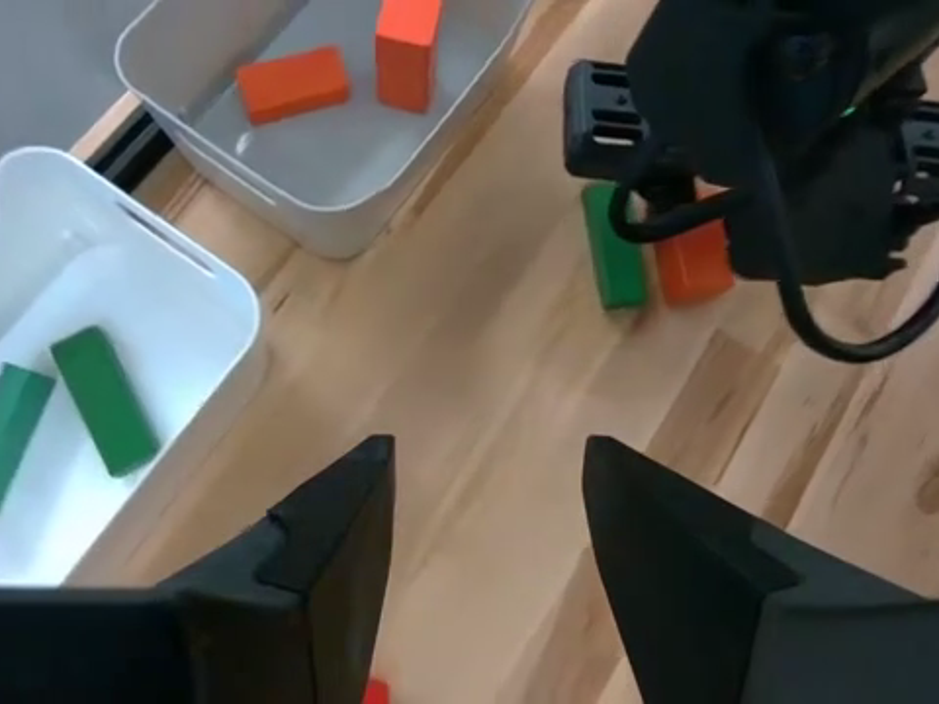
Keeping the gripper fixed, to line up with it the green bar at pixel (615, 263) would have to be pushed in this view to the left.
For the white tray at pixel (79, 263) to get to the green bar, it must be dragged across the image to the right.
Looking at the image, the green block at pixel (4, 427) is positioned relative to the white tray at pixel (79, 263) in this vertical direction: down.
To reach the green bar, the green block at pixel (4, 427) would have to move horizontally in the image, toward the right.
